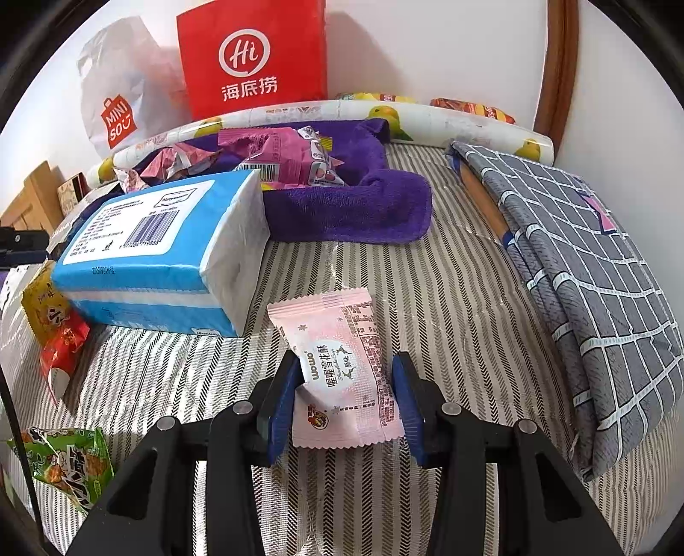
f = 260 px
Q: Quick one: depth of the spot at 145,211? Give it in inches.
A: 4.6
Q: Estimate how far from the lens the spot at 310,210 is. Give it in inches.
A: 6.7
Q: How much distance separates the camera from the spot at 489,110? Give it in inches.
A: 13.9
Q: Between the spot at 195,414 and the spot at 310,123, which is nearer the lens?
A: spot at 195,414
